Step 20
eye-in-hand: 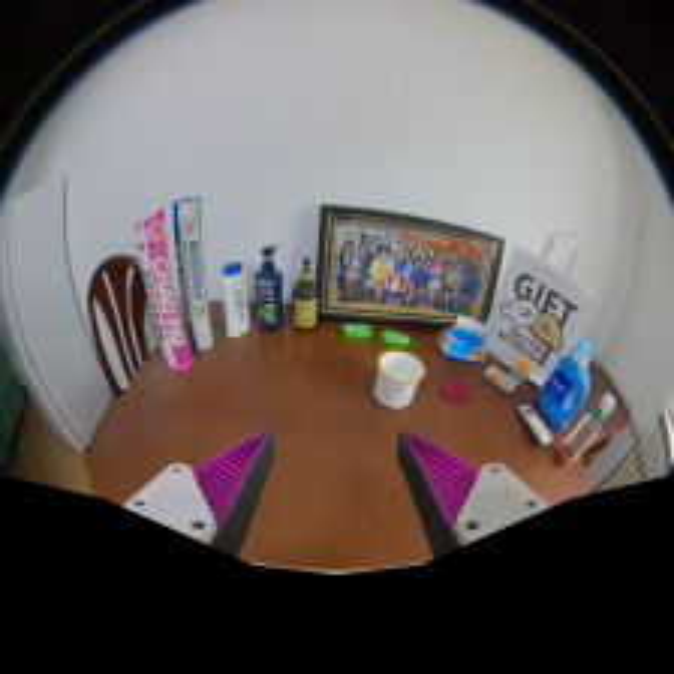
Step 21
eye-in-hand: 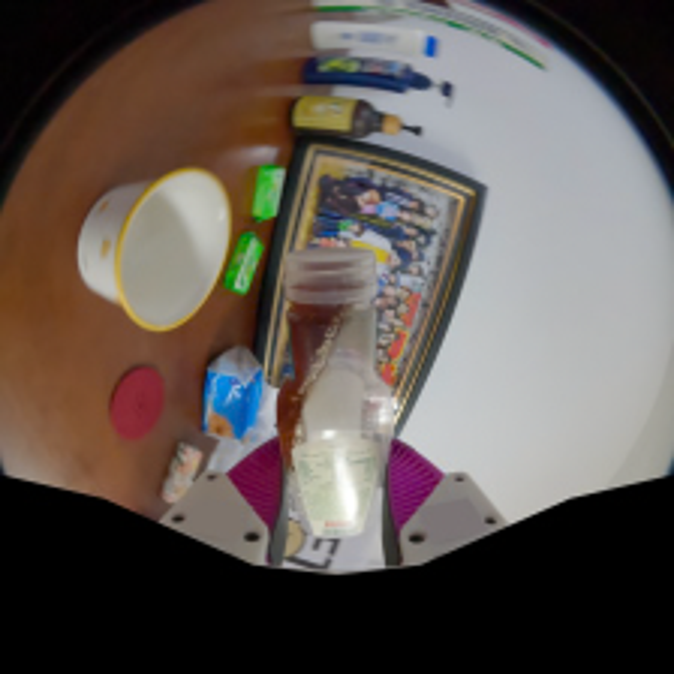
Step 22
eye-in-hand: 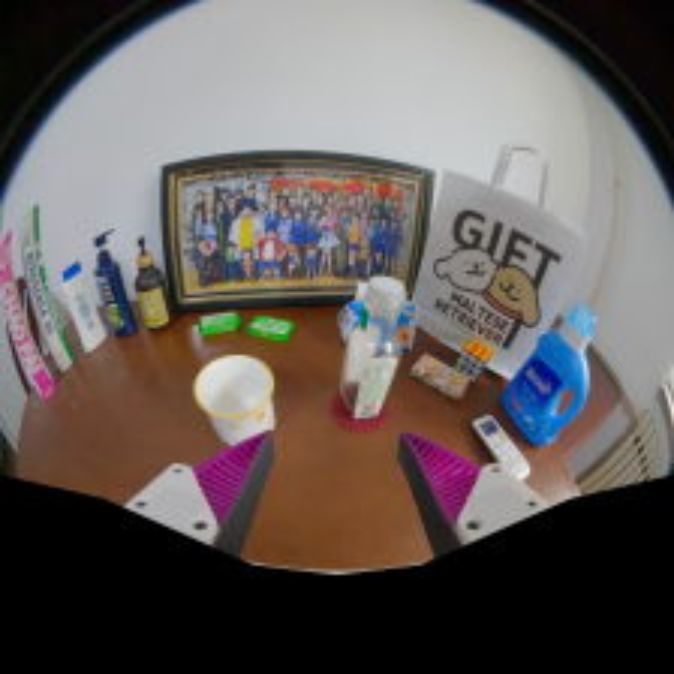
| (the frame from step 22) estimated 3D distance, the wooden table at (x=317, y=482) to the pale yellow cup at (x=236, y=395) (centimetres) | 16 |
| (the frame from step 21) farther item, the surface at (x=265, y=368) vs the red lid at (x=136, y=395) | surface at (x=265, y=368) |
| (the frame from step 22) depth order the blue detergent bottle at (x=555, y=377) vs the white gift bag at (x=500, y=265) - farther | white gift bag |
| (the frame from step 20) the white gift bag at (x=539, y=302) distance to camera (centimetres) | 57 |
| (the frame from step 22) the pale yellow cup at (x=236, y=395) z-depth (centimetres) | 34 |
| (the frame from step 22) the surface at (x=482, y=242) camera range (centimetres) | 40 |
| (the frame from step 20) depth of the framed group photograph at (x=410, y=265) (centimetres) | 75 |
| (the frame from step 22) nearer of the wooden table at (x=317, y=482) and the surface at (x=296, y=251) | wooden table at (x=317, y=482) |
